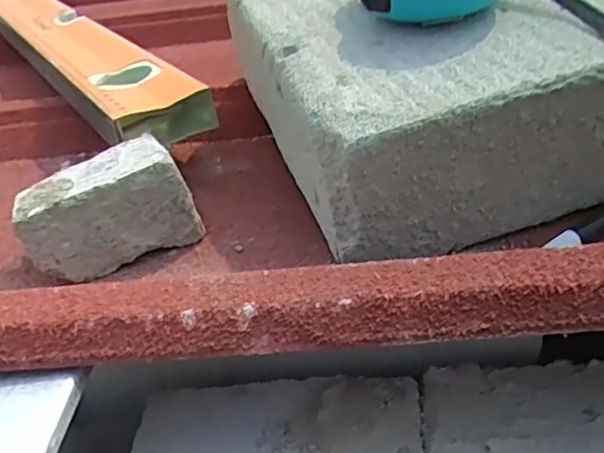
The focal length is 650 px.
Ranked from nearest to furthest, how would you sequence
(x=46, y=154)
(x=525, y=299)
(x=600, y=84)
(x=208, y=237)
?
(x=525, y=299) → (x=600, y=84) → (x=208, y=237) → (x=46, y=154)

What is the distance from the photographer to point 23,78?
1.971 feet

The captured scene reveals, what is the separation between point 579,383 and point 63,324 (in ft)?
0.69

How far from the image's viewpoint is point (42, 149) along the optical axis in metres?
0.46

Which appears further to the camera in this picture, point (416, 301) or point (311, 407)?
point (311, 407)

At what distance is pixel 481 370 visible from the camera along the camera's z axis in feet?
0.94

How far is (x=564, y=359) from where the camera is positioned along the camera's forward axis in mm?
286

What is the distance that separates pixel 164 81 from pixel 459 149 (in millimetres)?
209

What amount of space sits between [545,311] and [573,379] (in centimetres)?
8.6

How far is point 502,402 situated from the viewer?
0.884 ft

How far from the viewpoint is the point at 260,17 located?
0.34 metres

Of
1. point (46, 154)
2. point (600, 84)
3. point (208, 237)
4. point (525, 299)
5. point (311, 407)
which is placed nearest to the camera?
point (525, 299)

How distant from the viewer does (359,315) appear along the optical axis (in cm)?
22.0

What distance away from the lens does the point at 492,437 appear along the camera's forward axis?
0.26m

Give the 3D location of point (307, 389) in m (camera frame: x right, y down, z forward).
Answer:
(0.003, 0.074, 0.294)

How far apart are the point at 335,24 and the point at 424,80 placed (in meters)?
0.08

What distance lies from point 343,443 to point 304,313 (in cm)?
7.3

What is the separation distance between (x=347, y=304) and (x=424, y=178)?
0.218 feet

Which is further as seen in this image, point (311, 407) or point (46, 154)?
point (46, 154)

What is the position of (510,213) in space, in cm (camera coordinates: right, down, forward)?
(9.1, -0.6, 28.1)

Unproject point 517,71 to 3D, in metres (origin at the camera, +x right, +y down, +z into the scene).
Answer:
(0.086, -0.062, 0.256)

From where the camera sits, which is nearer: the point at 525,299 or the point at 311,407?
the point at 525,299

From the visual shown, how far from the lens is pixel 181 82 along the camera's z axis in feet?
1.26
